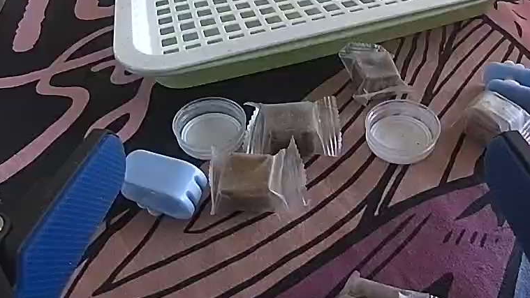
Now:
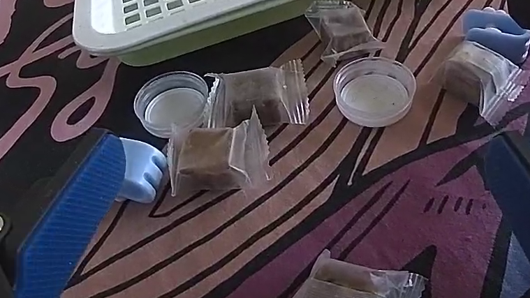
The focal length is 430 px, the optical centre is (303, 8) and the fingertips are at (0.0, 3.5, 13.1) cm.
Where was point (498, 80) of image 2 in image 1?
[515, 128]
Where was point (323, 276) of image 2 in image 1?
[356, 293]
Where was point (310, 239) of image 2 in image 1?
[339, 261]
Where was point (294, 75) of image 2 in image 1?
[328, 110]
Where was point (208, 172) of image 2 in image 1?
[247, 195]
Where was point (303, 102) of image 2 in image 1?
[336, 136]
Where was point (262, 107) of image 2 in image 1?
[299, 138]
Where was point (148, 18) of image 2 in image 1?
[185, 42]
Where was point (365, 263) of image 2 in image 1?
[392, 284]
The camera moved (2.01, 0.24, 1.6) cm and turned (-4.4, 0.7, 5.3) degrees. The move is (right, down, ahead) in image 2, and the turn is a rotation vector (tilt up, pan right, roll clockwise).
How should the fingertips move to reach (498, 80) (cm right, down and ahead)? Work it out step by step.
Same point in image 1: (515, 128)
Lens distortion: too large to triangulate
Estimated depth ≈ 19.7 cm
Right of the camera ≈ 9.7 cm
Down from the camera ≈ 3.6 cm
From the fingertips = (right, down, depth) - fingertips = (9.7, 3.6, 19.7) - (0.0, 3.5, 13.1) = (9.7, 0.1, 6.6) cm
If I closed now, would that point be between the fingertips? no
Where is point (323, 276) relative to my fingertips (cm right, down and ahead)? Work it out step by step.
Same point in image 1: (356, 293)
Lens distortion: too large to triangulate
Estimated depth ≈ 12.4 cm
Right of the camera ≈ 0.7 cm
Down from the camera ≈ 9.0 cm
From the fingertips = (right, down, depth) - fingertips = (0.7, 9.0, 12.4) - (0.0, 3.5, 13.1) = (0.7, 5.5, -0.7) cm
If I closed now, would that point be between the fingertips? no
